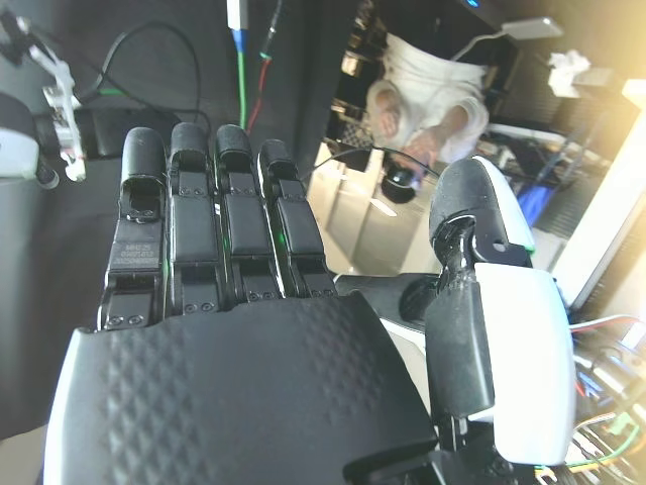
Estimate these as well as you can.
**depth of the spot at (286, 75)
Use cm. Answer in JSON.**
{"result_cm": 76.9}

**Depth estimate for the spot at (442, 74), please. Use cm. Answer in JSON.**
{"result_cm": 117.0}

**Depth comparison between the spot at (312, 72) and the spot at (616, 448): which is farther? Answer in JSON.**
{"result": "spot at (312, 72)"}

